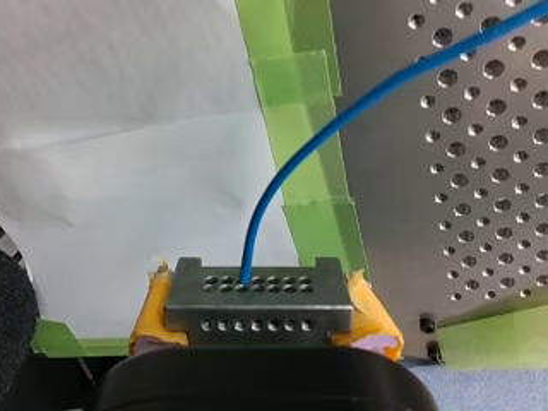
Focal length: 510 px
- Work out which of the spot at [257, 136] and the spot at [177, 197] is closer to the camera.
Options: the spot at [257, 136] | the spot at [177, 197]
- the spot at [257, 136]
- Camera distance of the spot at [518, 113]?
Options: 147 millimeters | 85 millimeters | 256 millimeters | 446 millimeters
- 256 millimeters
- Range to the spot at [315, 24]?
Options: 248 millimeters | 523 millimeters | 117 millimeters
- 248 millimeters
- In this picture, how far from the camera is the spot at [353, 93]?
Options: 90 millimeters | 185 millimeters | 129 millimeters | 265 millimeters
- 265 millimeters
- What depth does the camera see the spot at [283, 43] at?
Options: 256 millimeters | 96 millimeters | 418 millimeters | 157 millimeters
- 256 millimeters
